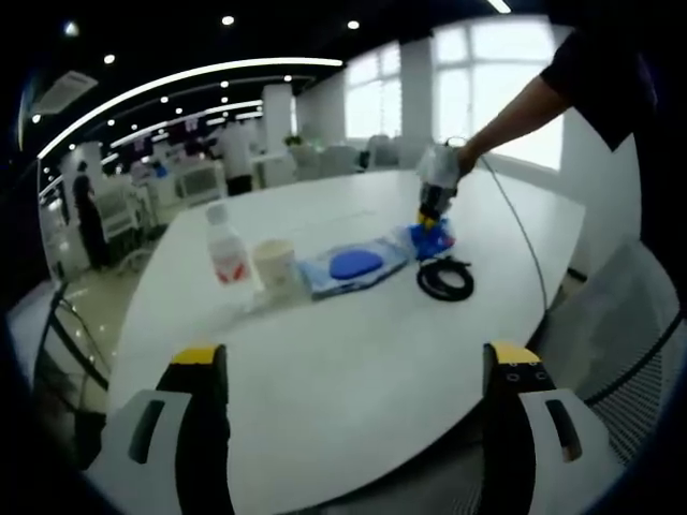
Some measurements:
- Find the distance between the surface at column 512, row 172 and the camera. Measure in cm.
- 193.8 cm
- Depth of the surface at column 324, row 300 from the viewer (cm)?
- 36.1 cm
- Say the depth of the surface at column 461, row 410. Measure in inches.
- 7.3 in
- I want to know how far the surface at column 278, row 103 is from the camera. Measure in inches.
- 186.1 in
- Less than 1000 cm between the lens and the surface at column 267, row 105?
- Yes
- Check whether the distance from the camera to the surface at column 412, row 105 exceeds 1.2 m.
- Yes
